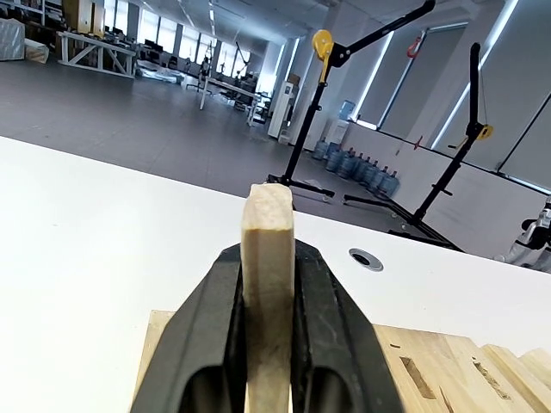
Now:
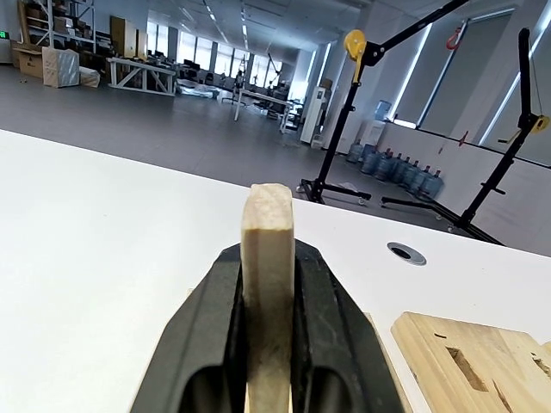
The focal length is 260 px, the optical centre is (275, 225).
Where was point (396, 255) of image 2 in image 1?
[356, 262]
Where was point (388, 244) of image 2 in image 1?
[350, 251]
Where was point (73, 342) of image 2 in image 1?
[27, 376]
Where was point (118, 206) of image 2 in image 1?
[71, 213]
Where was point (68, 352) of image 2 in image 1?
[22, 387]
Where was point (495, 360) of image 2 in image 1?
[441, 367]
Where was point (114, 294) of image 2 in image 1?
[70, 318]
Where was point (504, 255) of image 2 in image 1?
[452, 259]
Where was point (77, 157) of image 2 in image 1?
[22, 154]
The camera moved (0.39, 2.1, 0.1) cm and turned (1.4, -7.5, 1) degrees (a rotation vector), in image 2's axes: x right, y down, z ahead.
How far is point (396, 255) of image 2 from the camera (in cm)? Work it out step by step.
Same point in image 1: (356, 262)
Lens distortion: small
Without the rotation = (356, 262) rotated by (-1.4, 7.5, -1) degrees = (396, 269)
Disparity in y = 269 - 255 = 14 px
Pixels from centre = 269 - 225 = 44 px
Depth = (focal length · move down - pixels from centre · move ahead) / disparity = (260 · 2.1 - 44 · 0.1) / 14 = (546 - 4.4) / 14 = 541.6 / 14 = 38.7 cm
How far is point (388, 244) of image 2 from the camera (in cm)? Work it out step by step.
Same point in image 1: (350, 251)
Lens distortion: small
Without the rotation = (350, 251) rotated by (-1.4, 7.5, -1) degrees = (389, 257)
Disparity in y = 257 - 244 = 13 px
Pixels from centre = 257 - 225 = 32 px
Depth = (focal length · move down - pixels from centre · move ahead) / disparity = (260 · 2.1 - 32 · 0.1) / 13 = (546 - 3.2) / 13 = 542.8 / 13 = 41.8 cm
